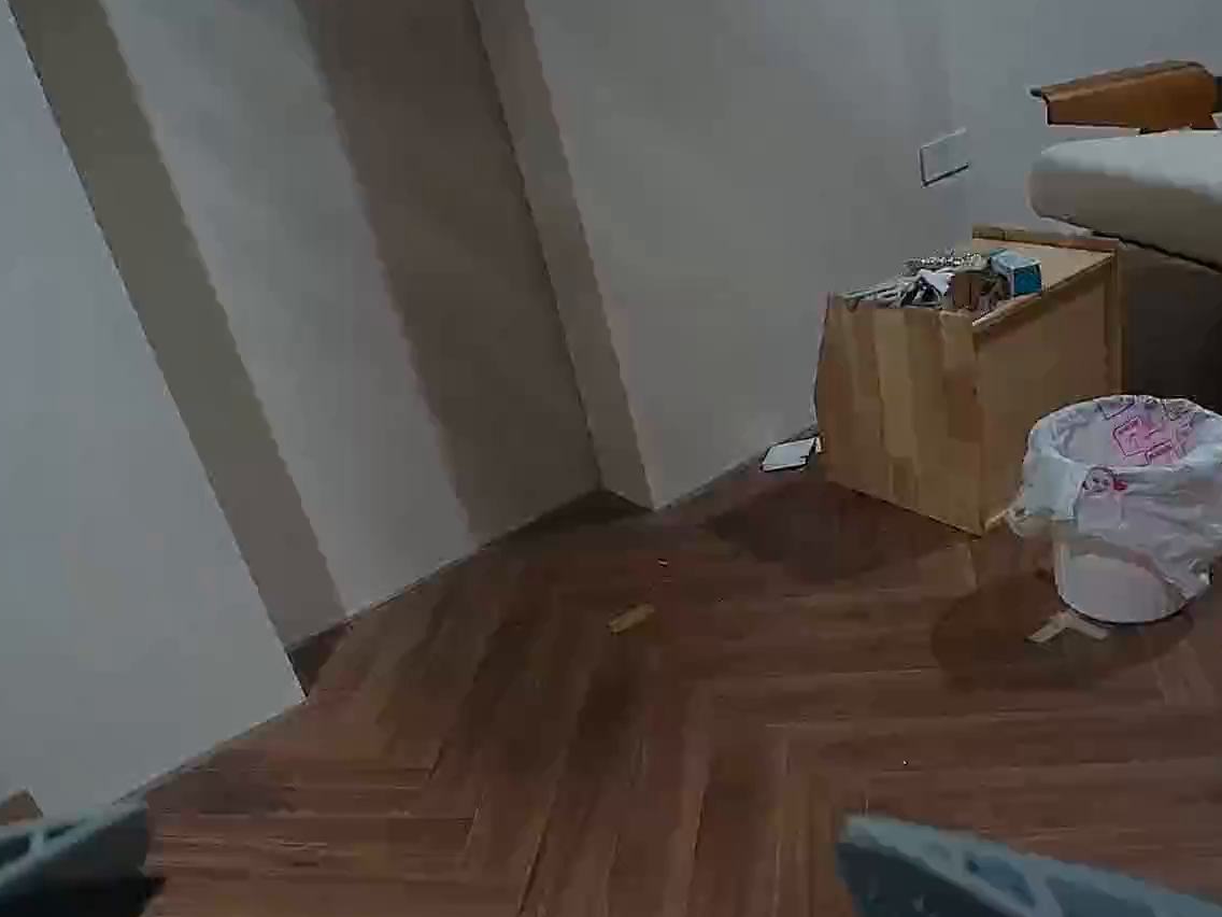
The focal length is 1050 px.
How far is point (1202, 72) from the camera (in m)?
2.102
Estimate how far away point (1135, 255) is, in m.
2.648
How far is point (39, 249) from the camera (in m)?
1.476
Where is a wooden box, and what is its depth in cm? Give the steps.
Pixel: (933, 403)
Edges: (819, 362), (1113, 392)
Apparent span = sqrt((1113 - 819)^2 + (392 - 362)^2) = 296 px
Real span: about 51.1 cm
Distance from the camera = focal length * real span / apparent span = 1050 * 51.1 / 296 = 181.3 cm
